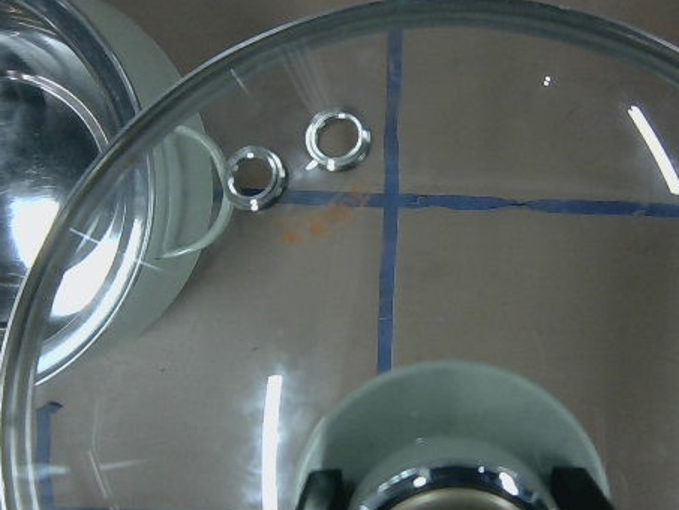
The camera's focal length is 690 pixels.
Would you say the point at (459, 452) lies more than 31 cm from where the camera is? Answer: No
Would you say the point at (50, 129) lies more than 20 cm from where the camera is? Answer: Yes
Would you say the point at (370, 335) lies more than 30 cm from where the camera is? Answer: Yes
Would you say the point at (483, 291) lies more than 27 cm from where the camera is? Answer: Yes
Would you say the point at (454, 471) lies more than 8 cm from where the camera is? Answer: Yes
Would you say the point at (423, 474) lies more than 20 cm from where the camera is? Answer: No
